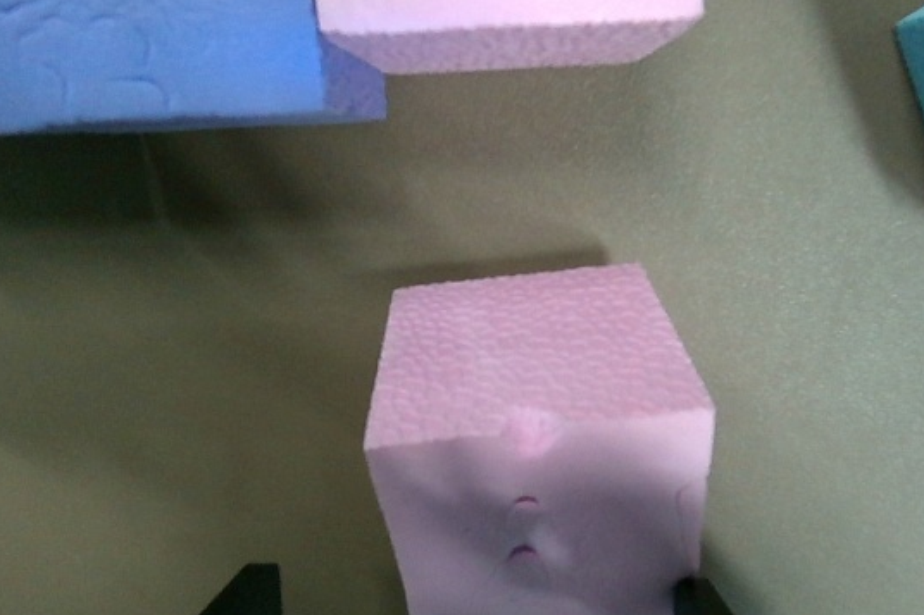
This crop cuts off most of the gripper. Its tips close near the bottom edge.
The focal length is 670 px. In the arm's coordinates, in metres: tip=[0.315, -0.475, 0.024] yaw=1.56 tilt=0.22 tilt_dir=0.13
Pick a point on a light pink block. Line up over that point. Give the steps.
Light pink block: at (421, 0)
Where the gripper would land: (479, 604)
Error right in the picture: about -0.002 m
Error up in the picture: about 0.129 m
Picture right, in the arm's axes = (cos(yaw), sin(yaw)) = (cos(1.56), sin(1.56)) = (0.011, 1.000)
Picture up, in the arm's axes = (-sin(yaw), cos(yaw)) = (-1.000, 0.011)
Move = error right * picture right + error up * picture up = -0.002 * (0.011, 1.000) + 0.129 * (-1.000, 0.011) = (-0.129, -0.001) m
New position = tip + move = (0.315, -0.475) + (-0.129, -0.001) = (0.186, -0.476) m
Length of the move = sqrt((-0.129)^2 + (-0.001)^2) = 0.129 m
Lined up before the move (within 0.02 m)? 0.129 >= 0.02, so no
